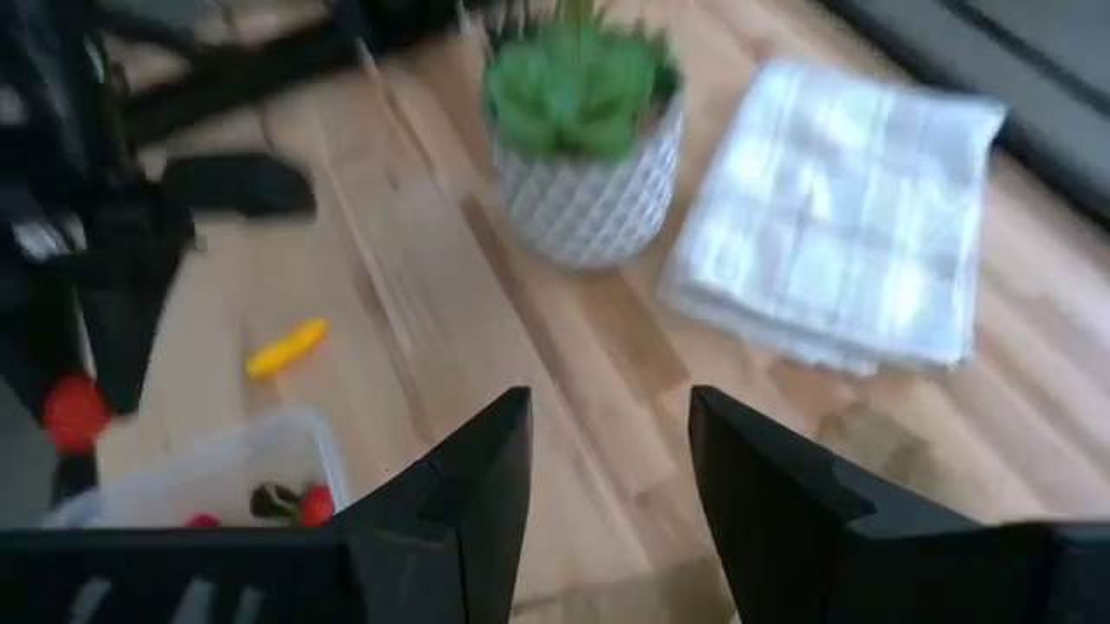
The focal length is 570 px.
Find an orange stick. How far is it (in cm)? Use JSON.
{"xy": [285, 347], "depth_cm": 41.9}
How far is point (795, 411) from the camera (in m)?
0.378
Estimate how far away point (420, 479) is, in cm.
6.9
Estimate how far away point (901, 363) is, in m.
0.374
